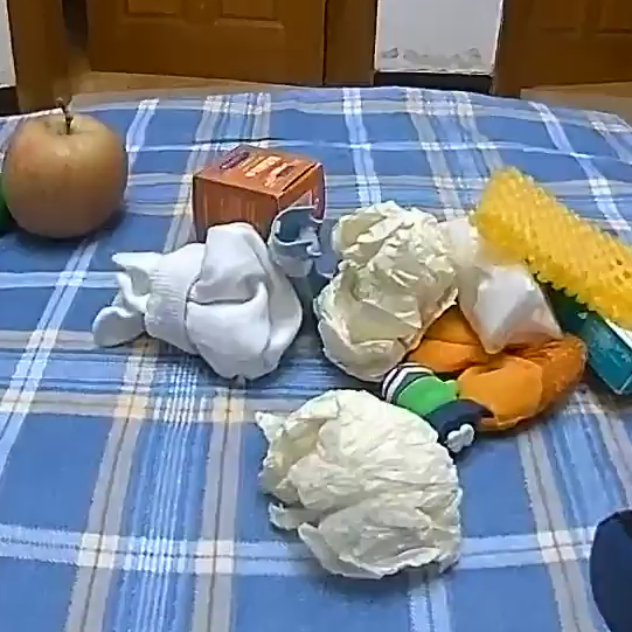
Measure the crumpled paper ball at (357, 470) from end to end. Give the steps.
Actual size ≈ 5.8 cm
Edge pixels: (341, 390), (380, 578)
Size in pixels = √((380 − 341)² + (578 − 390)²) = 192 px
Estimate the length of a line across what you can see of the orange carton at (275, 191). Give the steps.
Actual size ≈ 6.5 cm
Edge pixels: (192, 191), (325, 191)
Size in pixels = 325 − 192 = 133 px
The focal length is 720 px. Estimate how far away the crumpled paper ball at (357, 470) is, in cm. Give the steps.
Distance = focal length × actual size ÷ size in pixels = 720 × 5.8 ÷ 192 = 21.8 cm
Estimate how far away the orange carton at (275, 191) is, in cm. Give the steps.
Distance = focal length × actual size ÷ size in pixels = 720 × 6.5 ÷ 133 = 35.2 cm
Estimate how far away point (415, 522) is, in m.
0.197
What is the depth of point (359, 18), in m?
1.829
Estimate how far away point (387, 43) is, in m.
1.880
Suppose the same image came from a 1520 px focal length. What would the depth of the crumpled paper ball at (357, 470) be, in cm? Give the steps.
Distance = focal length × actual size ÷ size in pixels = 1520 × 5.8 ÷ 192 = 45.9 cm
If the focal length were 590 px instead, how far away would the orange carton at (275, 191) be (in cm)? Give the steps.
Distance = focal length × actual size ÷ size in pixels = 590 × 6.5 ÷ 133 = 28.8 cm
